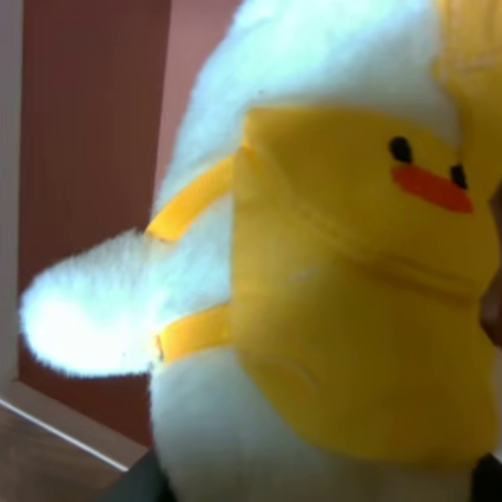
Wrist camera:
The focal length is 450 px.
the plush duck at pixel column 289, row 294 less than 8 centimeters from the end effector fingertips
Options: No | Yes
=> Yes
